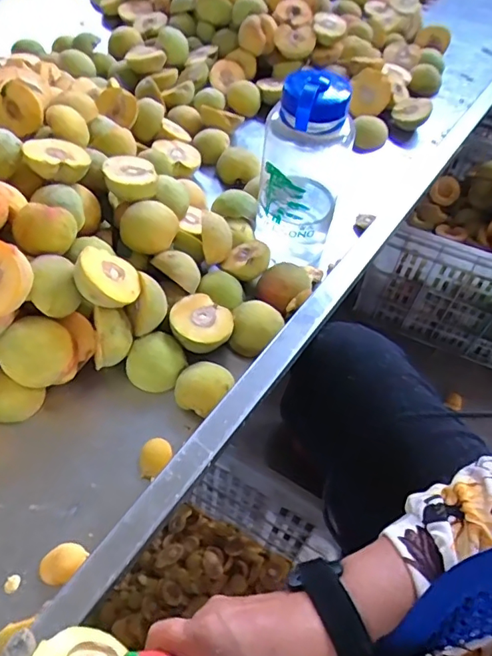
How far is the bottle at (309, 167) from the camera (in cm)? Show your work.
Edges: (316, 68), (294, 264)
Real span ≈ 21.6 cm
Apparent span = sqrt((316 - 294)^2 + (264 - 68)^2) = 197 px
Focal length ≈ 510 px
Depth = focal length * real span / apparent span = 510 * 21.6 / 197 = 55.9 cm
